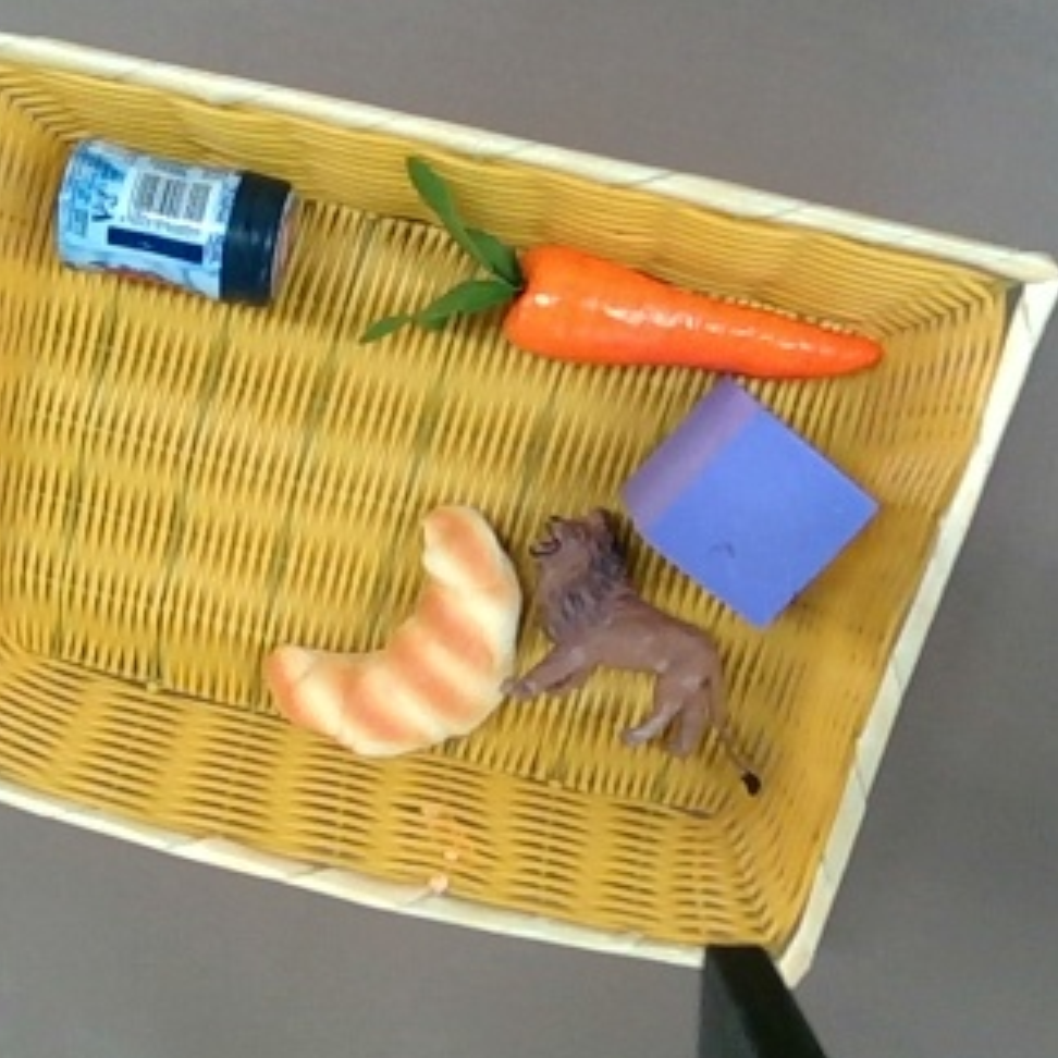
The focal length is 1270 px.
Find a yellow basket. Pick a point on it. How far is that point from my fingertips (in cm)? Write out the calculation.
Where the fingertips would meet: at (342, 971), depth: about 16.4 cm
Yellow basket: at (145, 488), depth: about 51.9 cm
Forward = object depth - fingertip depth = 51.9 - 16.4 = 35.5 cm
Right of the fingertips: about -10.4 cm
Down from the fingertips: about -6.9 cm
Straight-line distance = sqrt(forward^2 + right^2 + down^2) = sqrt(35.5^2 + (-10.4)^2 + (-6.9)^2) = 37.6 cm
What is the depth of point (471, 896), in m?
0.49
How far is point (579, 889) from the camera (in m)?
0.50
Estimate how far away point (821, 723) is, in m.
0.49
